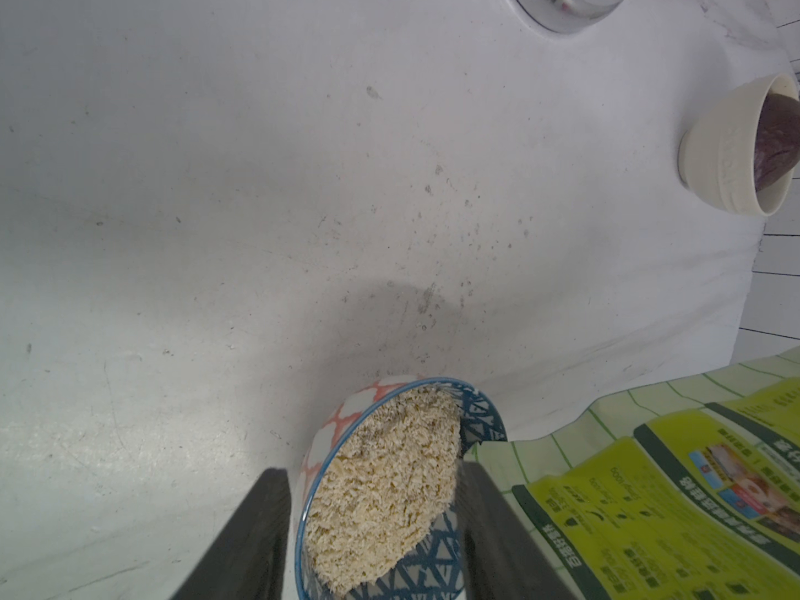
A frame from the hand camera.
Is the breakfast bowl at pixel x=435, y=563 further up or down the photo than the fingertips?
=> down
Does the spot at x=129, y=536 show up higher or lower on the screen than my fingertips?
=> lower
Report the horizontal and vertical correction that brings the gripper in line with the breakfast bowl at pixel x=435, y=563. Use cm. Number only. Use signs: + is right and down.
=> +4.0, +12.6
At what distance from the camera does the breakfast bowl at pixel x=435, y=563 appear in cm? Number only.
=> 19.3
